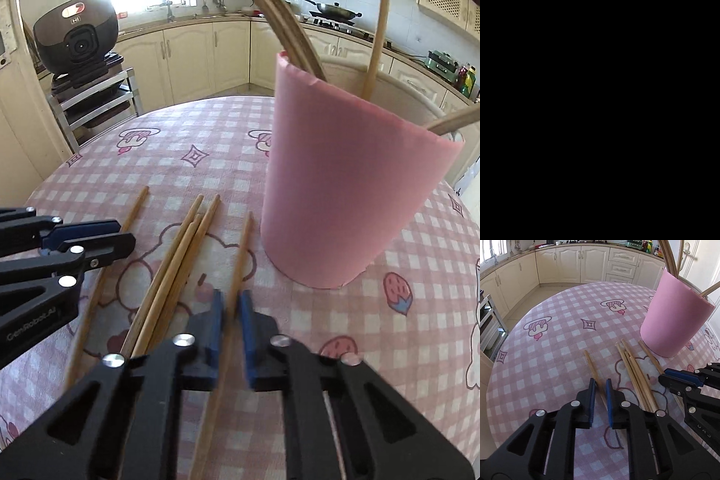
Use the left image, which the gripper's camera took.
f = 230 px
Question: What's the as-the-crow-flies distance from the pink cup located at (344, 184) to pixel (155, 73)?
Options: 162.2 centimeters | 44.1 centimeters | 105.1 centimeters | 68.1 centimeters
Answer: 162.2 centimeters

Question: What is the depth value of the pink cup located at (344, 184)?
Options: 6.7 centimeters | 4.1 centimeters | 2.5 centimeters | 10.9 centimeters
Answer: 6.7 centimeters

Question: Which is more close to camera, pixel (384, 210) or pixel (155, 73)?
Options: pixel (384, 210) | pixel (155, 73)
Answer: pixel (384, 210)

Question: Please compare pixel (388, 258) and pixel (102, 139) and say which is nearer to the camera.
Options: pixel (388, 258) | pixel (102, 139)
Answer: pixel (388, 258)

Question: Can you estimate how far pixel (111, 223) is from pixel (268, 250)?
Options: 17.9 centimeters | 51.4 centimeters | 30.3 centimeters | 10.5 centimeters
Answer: 10.5 centimeters

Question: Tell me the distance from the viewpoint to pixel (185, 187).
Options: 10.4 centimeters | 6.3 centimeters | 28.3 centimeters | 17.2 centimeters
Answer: 17.2 centimeters

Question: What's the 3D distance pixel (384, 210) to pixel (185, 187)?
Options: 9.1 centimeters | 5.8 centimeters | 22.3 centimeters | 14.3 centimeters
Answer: 14.3 centimeters

